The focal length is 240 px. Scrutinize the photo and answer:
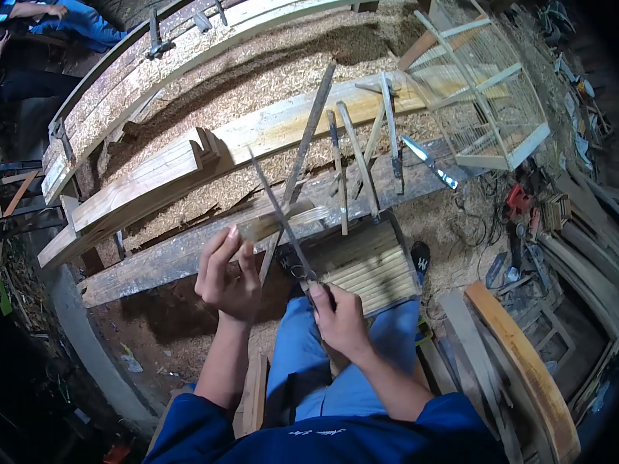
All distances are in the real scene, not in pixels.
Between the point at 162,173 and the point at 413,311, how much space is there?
2.861ft

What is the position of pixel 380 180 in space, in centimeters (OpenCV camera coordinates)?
(17.5, -12.4, 55.7)

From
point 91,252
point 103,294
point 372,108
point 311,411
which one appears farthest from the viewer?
point 91,252

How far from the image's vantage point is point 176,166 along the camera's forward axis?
17.22 inches

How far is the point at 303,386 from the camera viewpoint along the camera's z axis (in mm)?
497

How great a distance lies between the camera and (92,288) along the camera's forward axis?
0.69 metres

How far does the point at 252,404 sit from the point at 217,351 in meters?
1.05

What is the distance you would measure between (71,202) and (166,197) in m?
0.77

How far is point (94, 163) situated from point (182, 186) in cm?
134.3

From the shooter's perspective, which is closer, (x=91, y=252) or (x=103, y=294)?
(x=103, y=294)

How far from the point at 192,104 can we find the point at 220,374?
89.9cm

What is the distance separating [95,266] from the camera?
74.5 centimetres

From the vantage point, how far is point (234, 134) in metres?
0.53

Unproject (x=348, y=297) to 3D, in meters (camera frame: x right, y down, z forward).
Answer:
(0.057, 0.094, 0.333)

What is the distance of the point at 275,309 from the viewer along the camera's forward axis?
3.951 feet

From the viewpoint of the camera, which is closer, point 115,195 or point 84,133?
point 115,195

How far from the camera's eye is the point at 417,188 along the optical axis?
55.7 centimetres

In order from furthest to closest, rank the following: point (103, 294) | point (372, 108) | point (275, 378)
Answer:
point (103, 294) > point (275, 378) > point (372, 108)

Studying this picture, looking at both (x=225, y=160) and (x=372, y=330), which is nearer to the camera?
(x=225, y=160)

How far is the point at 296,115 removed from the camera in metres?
0.52

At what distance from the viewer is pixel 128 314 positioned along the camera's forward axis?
4.525 feet

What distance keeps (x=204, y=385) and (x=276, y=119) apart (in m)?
0.58

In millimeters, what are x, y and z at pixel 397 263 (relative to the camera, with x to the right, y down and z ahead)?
(303, 106, 776)
